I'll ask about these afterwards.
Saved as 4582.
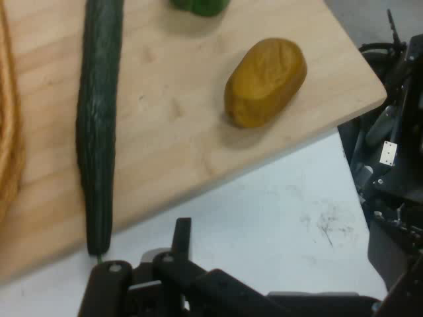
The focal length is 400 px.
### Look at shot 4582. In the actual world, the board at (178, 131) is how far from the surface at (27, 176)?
Approximately 14.6 cm

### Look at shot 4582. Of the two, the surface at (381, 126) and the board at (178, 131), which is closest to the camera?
The board at (178, 131)

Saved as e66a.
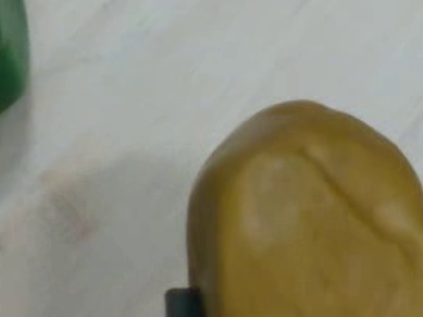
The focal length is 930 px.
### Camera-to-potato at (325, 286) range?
Approximately 15.1 cm

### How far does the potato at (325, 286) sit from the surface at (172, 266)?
Approximately 10.9 cm

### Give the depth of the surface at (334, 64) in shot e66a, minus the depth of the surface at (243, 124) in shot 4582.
-7.4 cm

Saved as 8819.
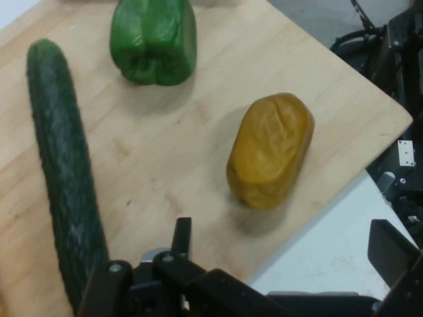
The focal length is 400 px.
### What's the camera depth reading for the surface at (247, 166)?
Approximately 27.2 cm

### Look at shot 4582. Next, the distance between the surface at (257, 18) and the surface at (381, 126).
Approximately 39.5 cm

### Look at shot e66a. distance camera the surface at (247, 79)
Approximately 28.0 cm

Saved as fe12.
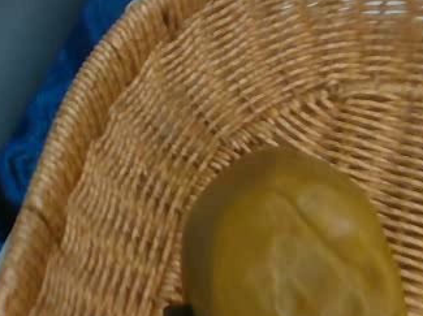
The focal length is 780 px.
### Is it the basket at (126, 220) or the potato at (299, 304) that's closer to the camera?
The potato

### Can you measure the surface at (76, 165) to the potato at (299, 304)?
Approximately 16.4 cm

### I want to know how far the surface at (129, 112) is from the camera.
Approximately 31.9 cm

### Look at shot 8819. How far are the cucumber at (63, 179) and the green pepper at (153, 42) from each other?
Approximately 12.7 cm

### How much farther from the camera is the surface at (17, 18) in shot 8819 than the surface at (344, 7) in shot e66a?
12.6 cm

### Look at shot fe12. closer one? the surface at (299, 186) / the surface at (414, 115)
The surface at (299, 186)

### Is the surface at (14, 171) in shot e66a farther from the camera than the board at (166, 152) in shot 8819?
No

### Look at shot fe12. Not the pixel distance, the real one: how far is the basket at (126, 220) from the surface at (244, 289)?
Approximately 16.4 cm

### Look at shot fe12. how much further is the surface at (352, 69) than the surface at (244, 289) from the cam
Approximately 19.0 cm

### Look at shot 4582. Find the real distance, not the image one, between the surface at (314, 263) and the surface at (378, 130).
Approximately 44.6 cm

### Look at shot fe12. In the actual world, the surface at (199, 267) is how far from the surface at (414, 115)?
Approximately 20.1 cm

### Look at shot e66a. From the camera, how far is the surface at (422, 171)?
Approximately 27.1 cm

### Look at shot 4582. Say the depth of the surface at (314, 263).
Approximately 35.2 cm

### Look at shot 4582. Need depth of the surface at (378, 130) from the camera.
Approximately 72.0 cm

